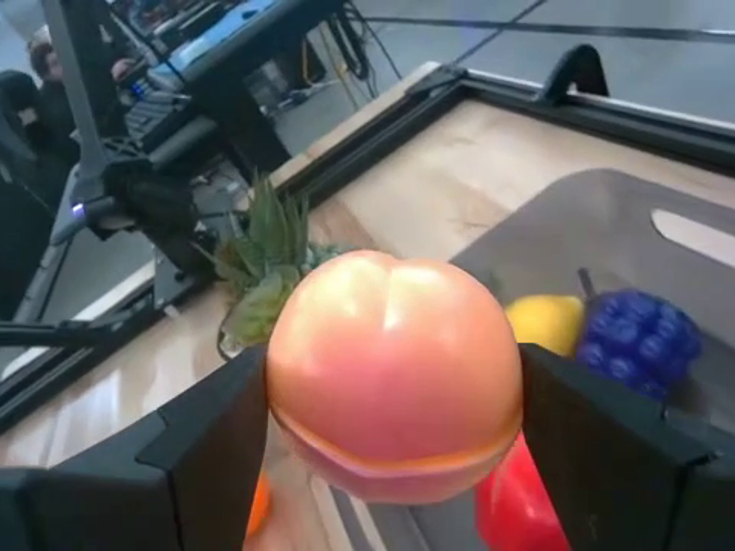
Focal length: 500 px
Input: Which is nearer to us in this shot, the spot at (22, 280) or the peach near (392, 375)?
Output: the peach near (392, 375)
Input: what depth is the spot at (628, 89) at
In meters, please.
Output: roughly 1.984 meters
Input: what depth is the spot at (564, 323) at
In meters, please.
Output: roughly 0.255 meters
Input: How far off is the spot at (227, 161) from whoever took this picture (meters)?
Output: roughly 0.927 meters
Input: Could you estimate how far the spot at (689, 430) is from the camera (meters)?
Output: roughly 0.068 meters
